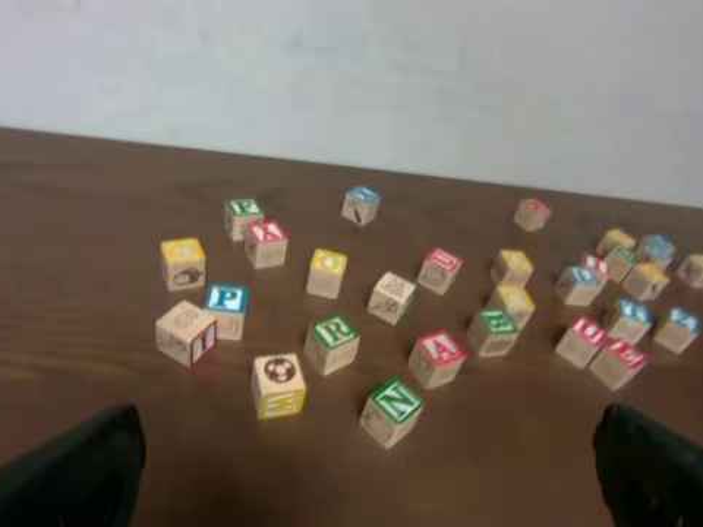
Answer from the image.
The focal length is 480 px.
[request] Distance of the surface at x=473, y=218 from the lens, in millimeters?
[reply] 611 mm
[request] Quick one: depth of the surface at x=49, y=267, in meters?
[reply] 0.397 m
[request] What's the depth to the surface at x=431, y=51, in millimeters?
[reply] 576 mm
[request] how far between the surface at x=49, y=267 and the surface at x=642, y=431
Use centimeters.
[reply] 43.7 cm
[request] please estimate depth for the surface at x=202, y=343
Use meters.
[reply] 0.349 m
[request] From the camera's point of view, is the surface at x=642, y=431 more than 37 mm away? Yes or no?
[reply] yes
